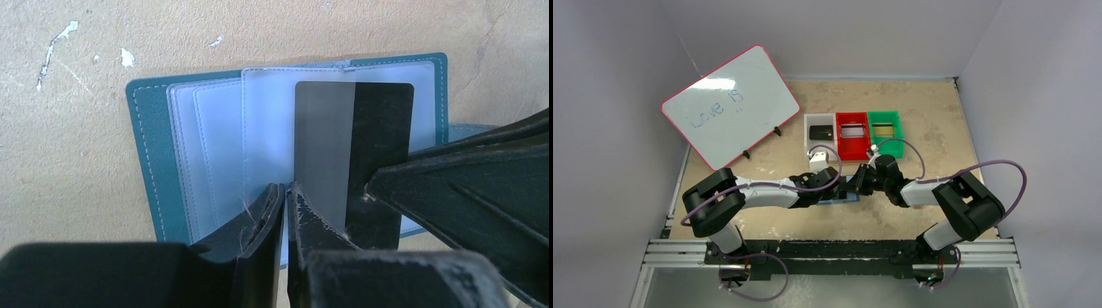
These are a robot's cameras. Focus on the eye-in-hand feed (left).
How far is the slate-blue card holder at (144, 149) from me, looking through this camera (cm)? Round it. 13
Lateral offset, tool tip to the slate-blue card holder at (144, 149) (cm)? Round it. left by 6
Where's the dark credit card at (383, 134) relative to the claw, left or right? right
